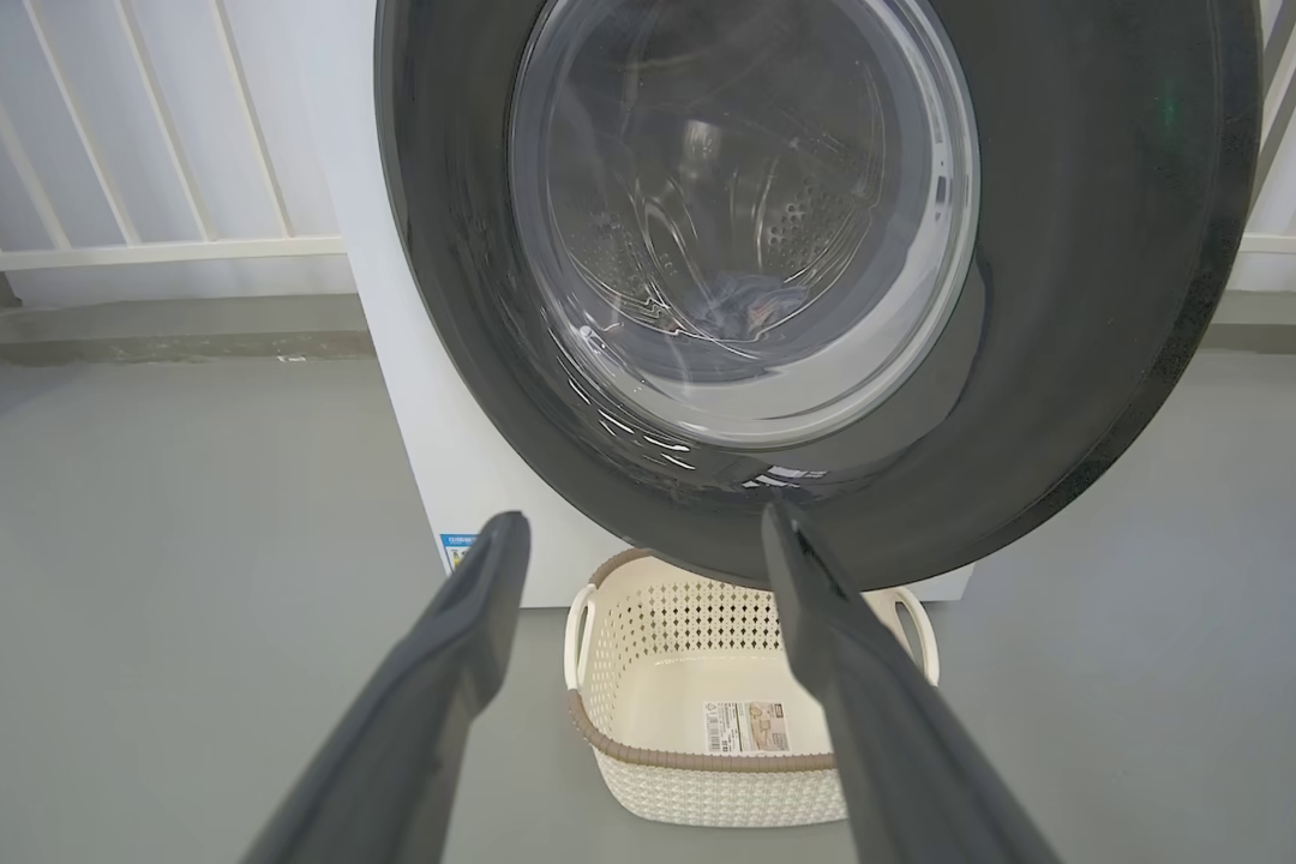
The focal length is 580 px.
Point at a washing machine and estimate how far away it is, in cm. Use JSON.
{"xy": [790, 247], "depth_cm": 45.7}
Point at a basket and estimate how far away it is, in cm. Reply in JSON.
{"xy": [699, 721], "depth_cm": 54.0}
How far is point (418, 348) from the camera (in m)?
0.47
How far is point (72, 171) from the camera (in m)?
1.00
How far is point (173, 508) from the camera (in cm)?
80.4
